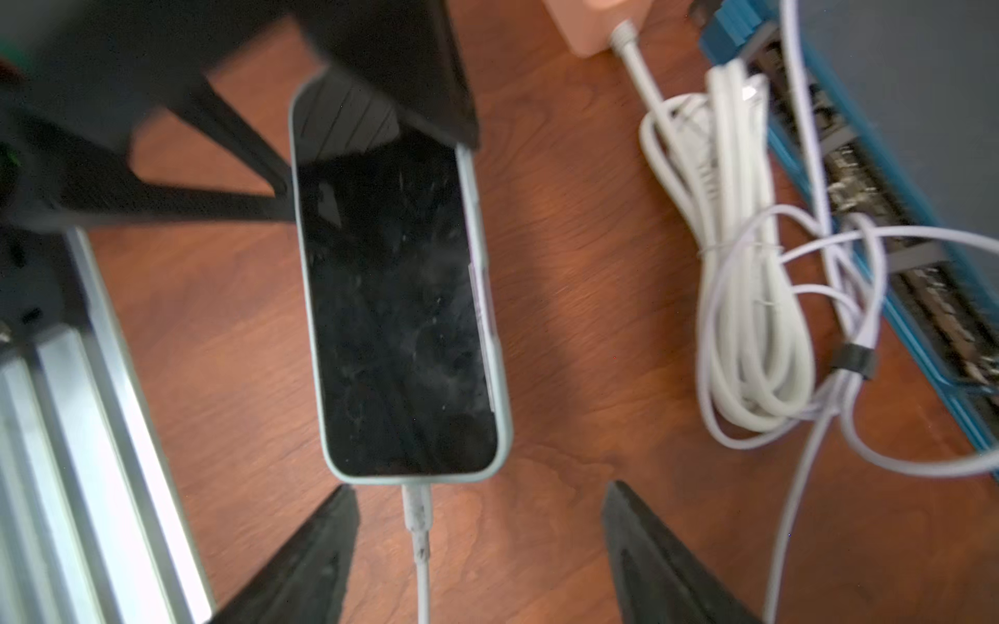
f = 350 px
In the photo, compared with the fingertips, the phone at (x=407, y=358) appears higher.
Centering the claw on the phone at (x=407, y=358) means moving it 0.027 metres left and 0.021 metres up.
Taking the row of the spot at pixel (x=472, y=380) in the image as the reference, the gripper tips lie below it.
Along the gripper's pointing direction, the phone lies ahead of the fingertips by 0.035 metres.
